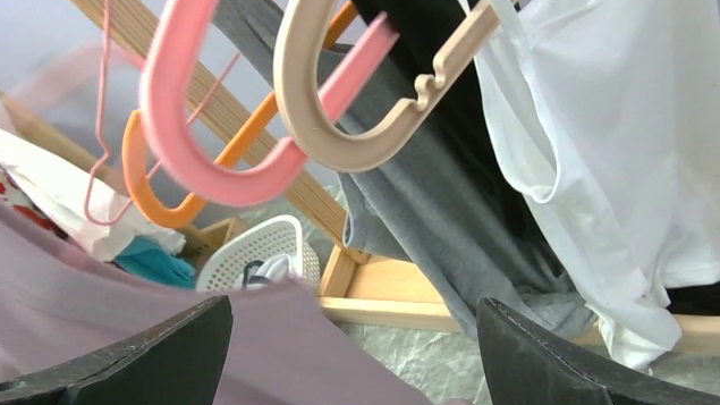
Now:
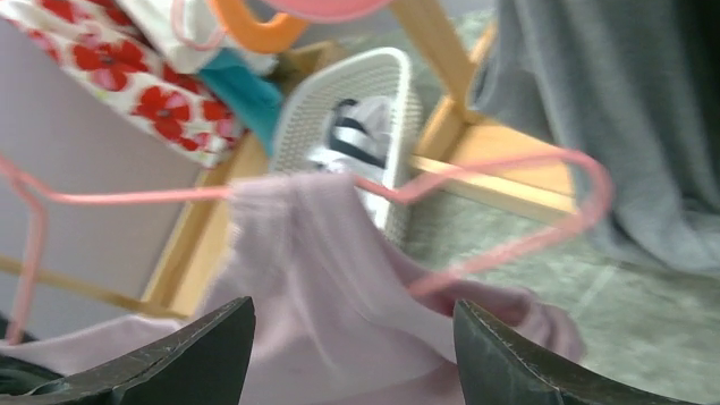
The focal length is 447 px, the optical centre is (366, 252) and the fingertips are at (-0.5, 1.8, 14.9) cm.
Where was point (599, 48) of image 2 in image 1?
[413, 194]
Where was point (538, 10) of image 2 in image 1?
[365, 177]
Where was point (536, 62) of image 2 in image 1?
[375, 209]
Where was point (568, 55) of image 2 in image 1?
[396, 201]
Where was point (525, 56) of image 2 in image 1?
[369, 206]
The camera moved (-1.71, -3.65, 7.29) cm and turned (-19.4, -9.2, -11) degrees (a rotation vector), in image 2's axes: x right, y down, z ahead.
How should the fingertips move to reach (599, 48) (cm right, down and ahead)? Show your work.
Same point in image 1: (413, 194)
Lens distortion: small
Corrected for the turn = (413, 194) rotated by (19.4, 9.2, 11) degrees = (525, 42)
Parallax in x = 525 - 599 = -74 px
Pixels from centre = 525 - 366 = 159 px
Depth = (focal length * move right - pixels from centre * move ahead) / parallax = (447 * (-1.71) - 159 * 7.29) / (-74) = (-764.37 - 1159.11) / (-74) = -1923.48 / (-74) = 26.0 cm
Right of the camera ≈ 13.8 cm
Down from the camera ≈ -12.0 cm
From the fingertips = (right, down, depth) - fingertips = (13.8, -12.0, 26.0) - (-0.5, 1.8, 14.9) = (14.3, -13.8, 11.1) cm
Is that point where the fingertips would close? no
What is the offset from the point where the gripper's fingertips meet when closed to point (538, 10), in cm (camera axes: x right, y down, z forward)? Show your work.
Same point in image 1: (365, 177)
Lens distortion: small
Corrected for the turn = (365, 177) rotated by (19.4, 9.2, 11) degrees = (475, 12)
Parallax in x = 475 - 538 = -63 px
Pixels from centre = 475 - 366 = 109 px
Depth = (focal length * move right - pixels from centre * move ahead) / parallax = (447 * (-1.71) - 109 * 7.29) / (-63) = (-764.37 - 794.61) / (-63) = -1558.98 / (-63) = 24.7 cm
Right of the camera ≈ 9.6 cm
Down from the camera ≈ -13.5 cm
From the fingertips = (right, down, depth) - fingertips = (9.6, -13.5, 24.7) - (-0.5, 1.8, 14.9) = (10.1, -15.3, 9.8) cm
Is that point where the fingertips would close? no
